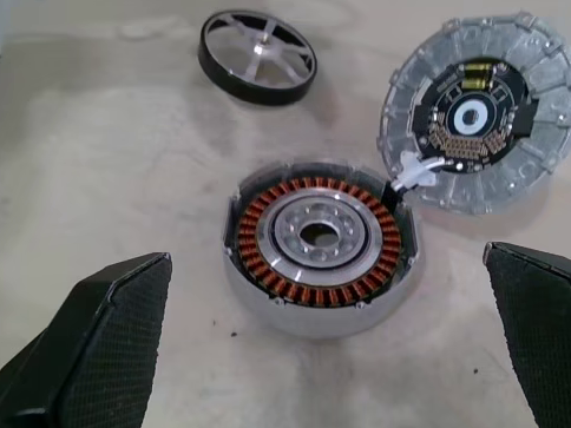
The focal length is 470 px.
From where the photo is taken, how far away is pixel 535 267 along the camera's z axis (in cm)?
8.4

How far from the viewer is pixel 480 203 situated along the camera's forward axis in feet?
0.67

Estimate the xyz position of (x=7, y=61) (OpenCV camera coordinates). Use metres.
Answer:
(-0.207, -0.113, 0.347)

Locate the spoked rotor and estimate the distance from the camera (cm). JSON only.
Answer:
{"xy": [260, 57], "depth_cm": 31.5}

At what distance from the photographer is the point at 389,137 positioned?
0.24m

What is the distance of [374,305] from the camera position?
0.20m

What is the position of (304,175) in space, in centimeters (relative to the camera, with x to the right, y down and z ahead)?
(1.0, -2.1, 25.0)

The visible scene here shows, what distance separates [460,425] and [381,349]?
4.3 cm

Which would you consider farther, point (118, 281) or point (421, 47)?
point (421, 47)

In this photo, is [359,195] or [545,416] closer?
[545,416]

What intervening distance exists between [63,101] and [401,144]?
230 millimetres

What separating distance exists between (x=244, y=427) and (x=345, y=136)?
0.616ft

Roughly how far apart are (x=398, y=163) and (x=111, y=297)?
187 mm

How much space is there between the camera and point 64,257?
9.32 inches

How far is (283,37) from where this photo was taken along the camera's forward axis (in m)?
0.35

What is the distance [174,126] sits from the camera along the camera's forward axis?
303 mm

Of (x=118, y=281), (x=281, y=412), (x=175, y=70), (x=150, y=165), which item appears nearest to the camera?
(x=118, y=281)

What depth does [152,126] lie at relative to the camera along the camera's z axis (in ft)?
0.99
